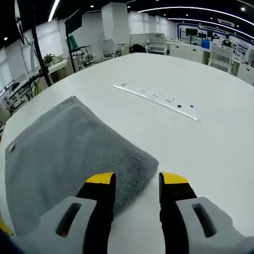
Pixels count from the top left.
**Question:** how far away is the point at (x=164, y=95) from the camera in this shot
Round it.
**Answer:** 29 cm.

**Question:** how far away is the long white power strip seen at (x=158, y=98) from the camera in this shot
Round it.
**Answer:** 29 cm.

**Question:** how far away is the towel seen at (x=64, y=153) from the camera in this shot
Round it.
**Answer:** 20 cm.

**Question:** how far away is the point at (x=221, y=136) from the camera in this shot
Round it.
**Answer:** 17 cm.

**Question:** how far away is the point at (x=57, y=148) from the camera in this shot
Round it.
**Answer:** 21 cm.

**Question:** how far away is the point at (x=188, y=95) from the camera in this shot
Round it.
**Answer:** 28 cm.

